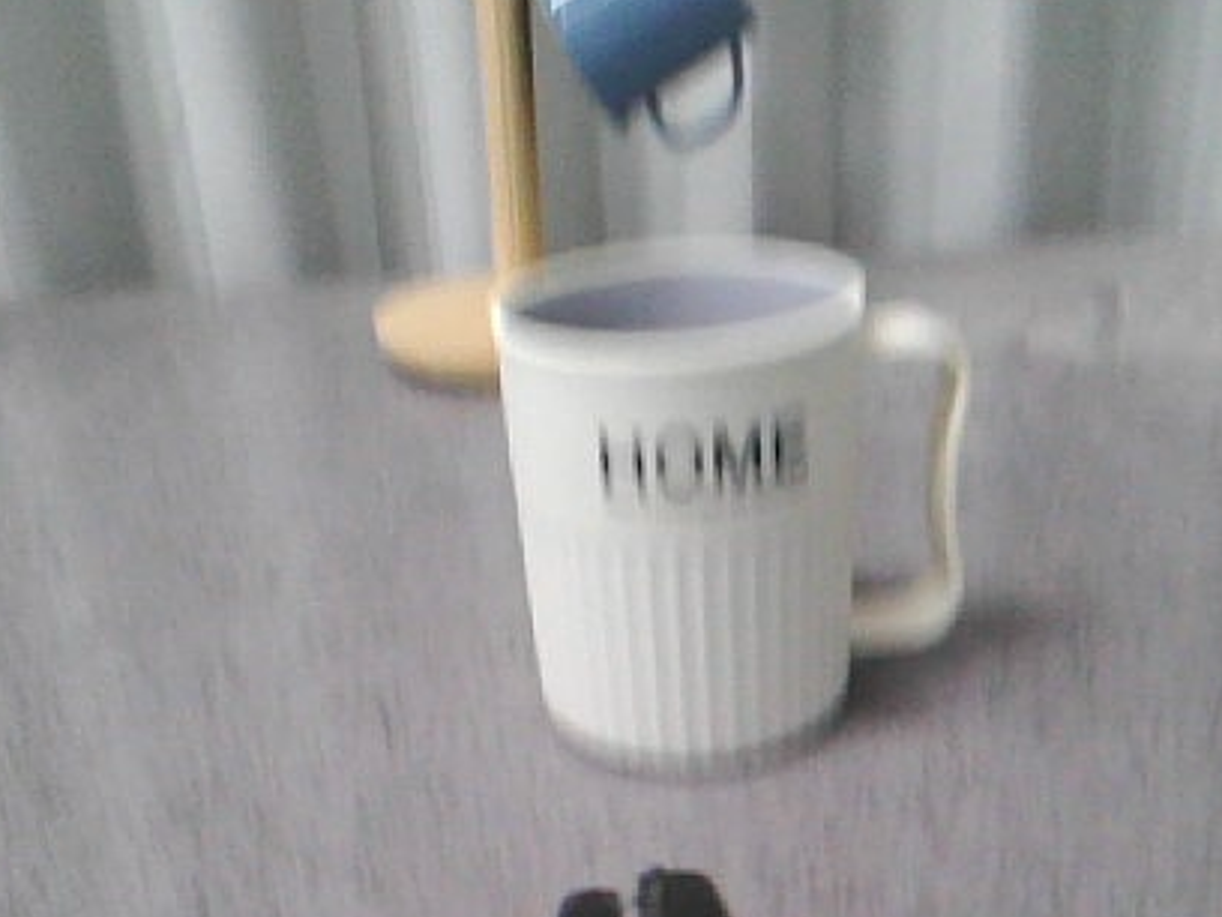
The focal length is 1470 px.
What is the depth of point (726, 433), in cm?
30.2
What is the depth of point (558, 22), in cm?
53.4
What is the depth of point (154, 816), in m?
0.33
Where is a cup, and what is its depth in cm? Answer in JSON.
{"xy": [681, 376], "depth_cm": 29.6}
